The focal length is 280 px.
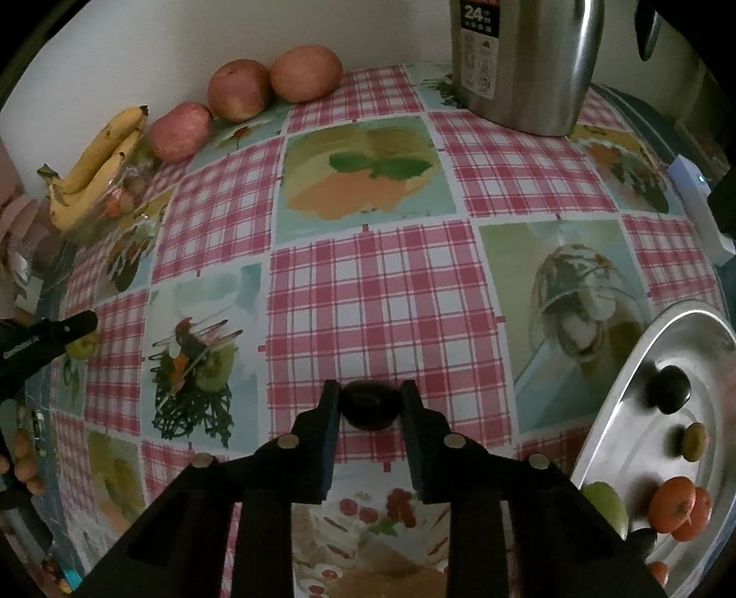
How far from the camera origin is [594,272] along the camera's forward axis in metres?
0.126

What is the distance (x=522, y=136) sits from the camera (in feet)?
0.544

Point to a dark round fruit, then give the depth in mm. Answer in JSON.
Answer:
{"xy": [370, 407], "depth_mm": 110}

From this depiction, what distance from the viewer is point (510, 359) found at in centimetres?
12.4

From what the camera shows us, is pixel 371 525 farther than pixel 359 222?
No

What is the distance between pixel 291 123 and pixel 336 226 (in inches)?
5.63

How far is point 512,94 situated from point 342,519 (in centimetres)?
29.7

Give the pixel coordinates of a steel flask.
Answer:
(520,65)

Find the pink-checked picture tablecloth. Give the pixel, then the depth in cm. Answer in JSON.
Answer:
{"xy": [382, 299], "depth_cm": 14.4}

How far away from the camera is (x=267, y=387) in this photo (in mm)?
142

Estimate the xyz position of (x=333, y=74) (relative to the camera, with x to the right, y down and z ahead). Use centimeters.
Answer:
(-3.2, -23.6, 19.8)

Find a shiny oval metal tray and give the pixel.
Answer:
(644, 368)

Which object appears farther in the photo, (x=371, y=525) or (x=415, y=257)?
(x=415, y=257)

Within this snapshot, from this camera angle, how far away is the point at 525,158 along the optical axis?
0.156 meters

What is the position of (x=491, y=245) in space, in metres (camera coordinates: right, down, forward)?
(0.069, -0.039, 0.142)

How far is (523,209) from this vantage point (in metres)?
0.145

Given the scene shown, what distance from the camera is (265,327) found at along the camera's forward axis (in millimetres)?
152

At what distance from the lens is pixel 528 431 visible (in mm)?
112

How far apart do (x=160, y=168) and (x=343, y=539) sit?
426 mm

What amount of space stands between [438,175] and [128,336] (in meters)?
0.272

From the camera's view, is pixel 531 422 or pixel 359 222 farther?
pixel 359 222
